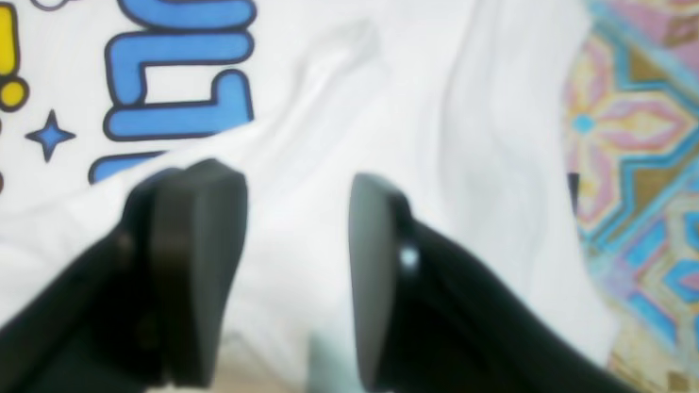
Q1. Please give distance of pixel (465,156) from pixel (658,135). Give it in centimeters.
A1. Around 7.8 centimeters

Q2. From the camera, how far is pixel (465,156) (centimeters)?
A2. Around 23.3 centimeters

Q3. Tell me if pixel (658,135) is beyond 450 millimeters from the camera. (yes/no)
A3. No

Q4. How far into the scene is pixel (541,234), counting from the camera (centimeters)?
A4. Around 22.6 centimeters

